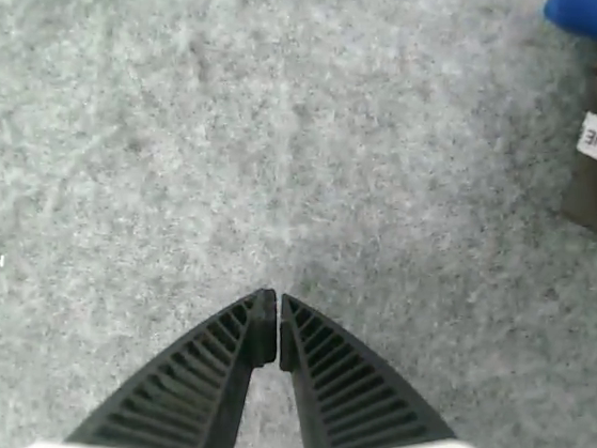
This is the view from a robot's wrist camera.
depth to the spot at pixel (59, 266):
0.146 metres
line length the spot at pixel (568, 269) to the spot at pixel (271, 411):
0.091 metres
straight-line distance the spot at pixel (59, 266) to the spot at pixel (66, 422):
0.045 metres
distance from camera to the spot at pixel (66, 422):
0.142 metres
